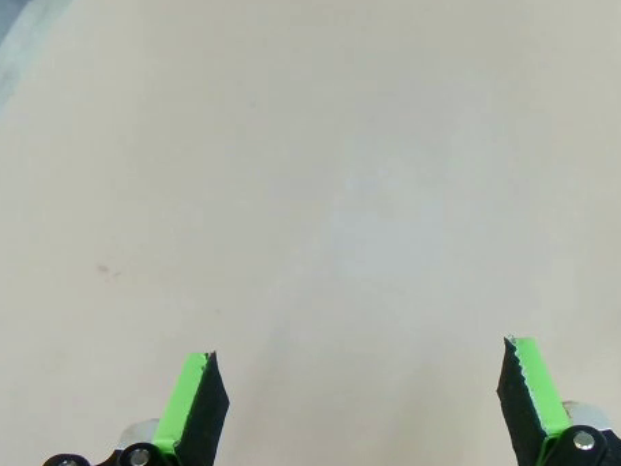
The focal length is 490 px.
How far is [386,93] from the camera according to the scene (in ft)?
1.159

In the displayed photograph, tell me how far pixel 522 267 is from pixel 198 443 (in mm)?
272

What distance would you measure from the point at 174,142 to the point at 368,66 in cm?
15.7

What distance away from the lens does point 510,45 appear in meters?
0.353

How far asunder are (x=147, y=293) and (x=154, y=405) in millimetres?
79

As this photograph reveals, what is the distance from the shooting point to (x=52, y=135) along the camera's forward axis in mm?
371

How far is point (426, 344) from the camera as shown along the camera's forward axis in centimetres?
31.7

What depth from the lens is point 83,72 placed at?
1.248 ft

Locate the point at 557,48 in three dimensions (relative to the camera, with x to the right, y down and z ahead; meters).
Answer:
(0.200, -0.153, 0.350)

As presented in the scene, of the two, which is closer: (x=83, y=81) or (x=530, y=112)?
(x=530, y=112)

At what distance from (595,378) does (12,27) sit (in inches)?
77.47

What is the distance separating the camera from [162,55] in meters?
0.376

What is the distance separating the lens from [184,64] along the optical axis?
372 mm

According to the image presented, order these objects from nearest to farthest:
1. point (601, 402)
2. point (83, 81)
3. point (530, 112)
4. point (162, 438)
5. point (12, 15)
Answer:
point (162, 438) < point (601, 402) < point (530, 112) < point (83, 81) < point (12, 15)

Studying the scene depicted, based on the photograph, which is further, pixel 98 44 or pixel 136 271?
pixel 98 44

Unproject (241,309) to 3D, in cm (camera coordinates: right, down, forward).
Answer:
(-4.7, 5.2, 33.2)

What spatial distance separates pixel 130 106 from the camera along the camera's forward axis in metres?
0.369

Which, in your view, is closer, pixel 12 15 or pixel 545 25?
pixel 545 25

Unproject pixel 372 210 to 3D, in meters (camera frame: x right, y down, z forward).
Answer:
(0.042, -0.015, 0.337)

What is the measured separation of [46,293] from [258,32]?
26.4 cm

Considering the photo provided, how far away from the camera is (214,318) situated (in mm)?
333

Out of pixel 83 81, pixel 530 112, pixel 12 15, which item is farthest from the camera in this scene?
pixel 12 15

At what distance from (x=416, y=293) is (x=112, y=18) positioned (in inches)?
13.64
